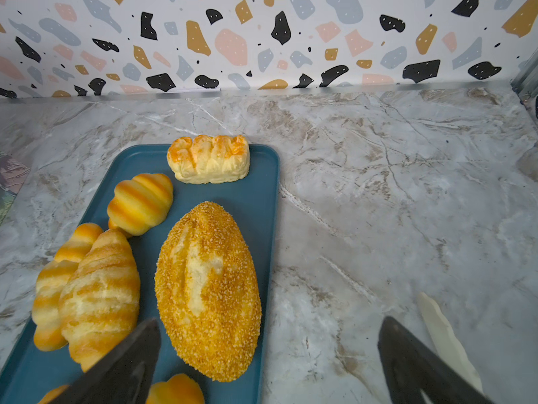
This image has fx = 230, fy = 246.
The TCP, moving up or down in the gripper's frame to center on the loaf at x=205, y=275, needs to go 61 millimeters down.
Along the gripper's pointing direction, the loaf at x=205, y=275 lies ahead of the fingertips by 93 millimeters.
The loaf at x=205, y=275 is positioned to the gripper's left.
